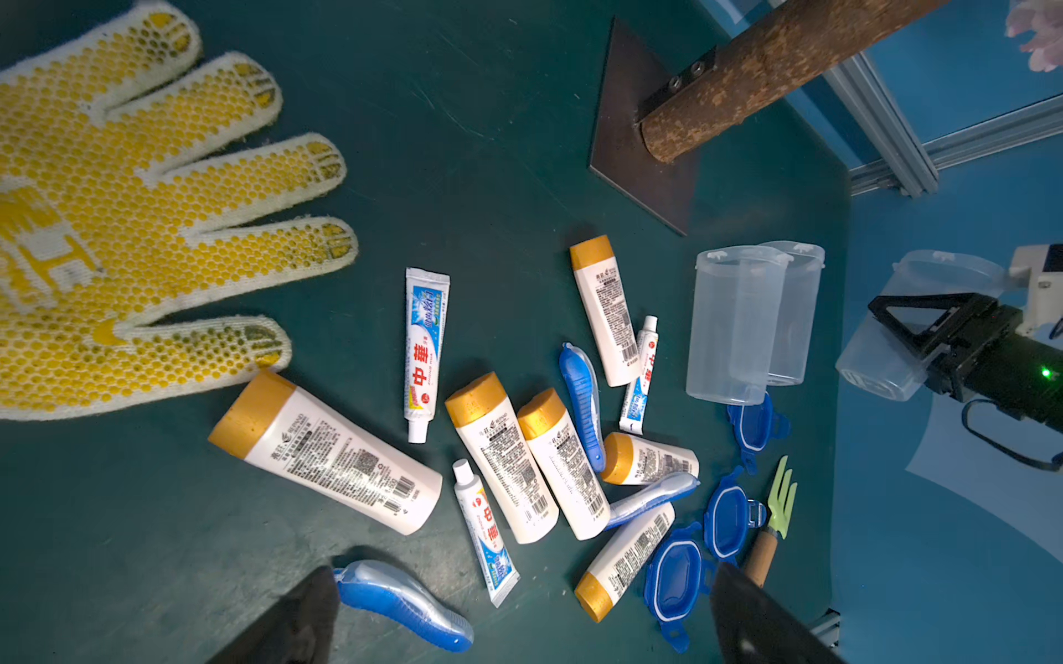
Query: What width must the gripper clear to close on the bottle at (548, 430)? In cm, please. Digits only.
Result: 3.6
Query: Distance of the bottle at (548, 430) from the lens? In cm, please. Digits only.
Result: 27.4
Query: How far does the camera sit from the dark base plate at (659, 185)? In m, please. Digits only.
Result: 0.367
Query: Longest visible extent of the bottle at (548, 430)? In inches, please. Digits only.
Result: 4.8
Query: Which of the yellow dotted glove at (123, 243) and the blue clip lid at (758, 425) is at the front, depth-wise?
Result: yellow dotted glove
